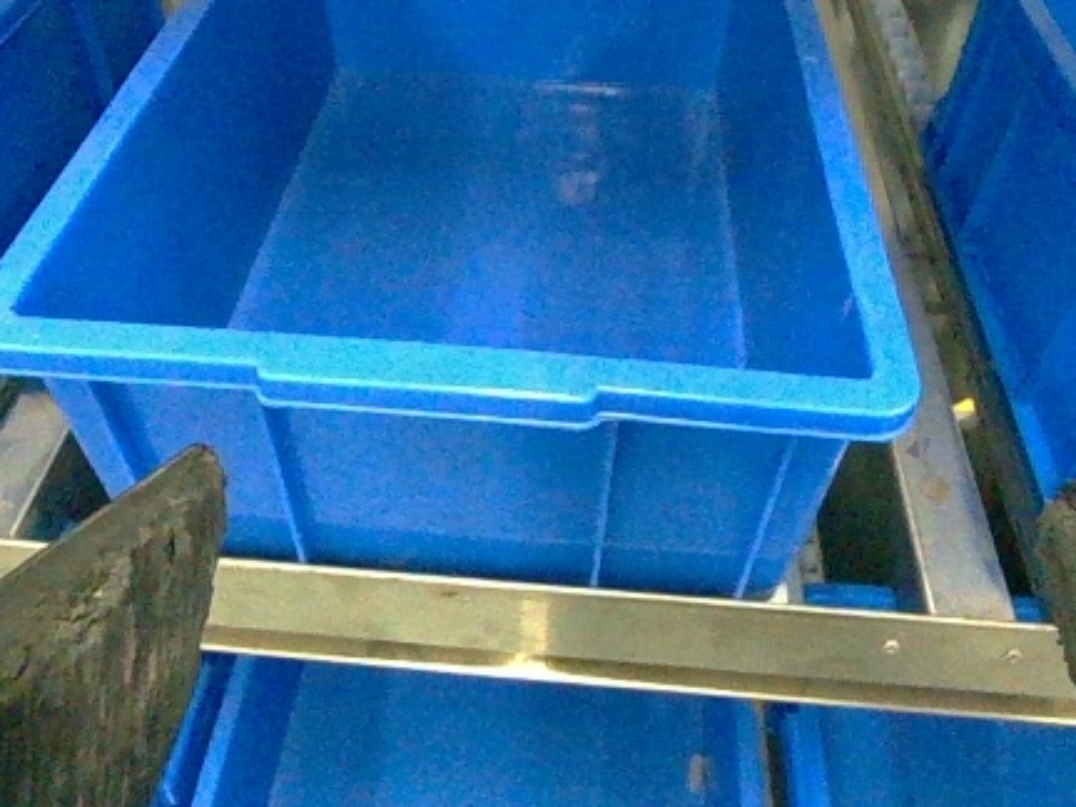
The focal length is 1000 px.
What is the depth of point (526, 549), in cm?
43.1
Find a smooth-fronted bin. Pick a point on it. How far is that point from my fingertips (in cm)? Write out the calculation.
Where the fingertips would meet: pixel (624, 483), depth ~ 10.2 cm
Smooth-fronted bin: pixel (469, 220), depth ~ 67.6 cm
Ahead = object depth - fingertip depth = 67.6 - 10.2 = 57.4 cm
Right of the fingertips ~ -5.5 cm
Down from the fingertips ~ -5.7 cm
Total distance = sqrt(ahead**2 + right**2 + down**2) = sqrt(57.4**2 + (-5.5)**2 + (-5.7)**2) = 57.9 cm
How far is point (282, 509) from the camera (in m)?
0.425
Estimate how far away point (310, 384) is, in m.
0.331
